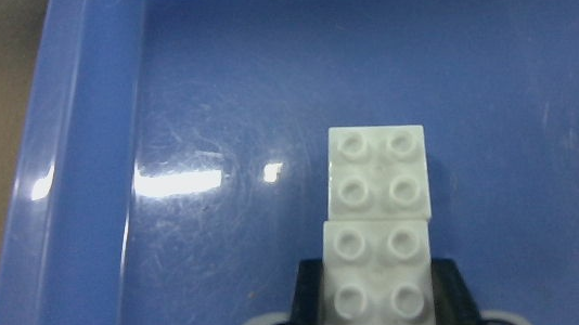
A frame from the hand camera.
What vertical jog, in the gripper frame, puts the fingertips in line with the block @ <378, 177> (inches)? up: 1.4
Quick check: fingertips to the block @ <378, 177>, along the approach axis, how far (inches)? Just the number. 0.2
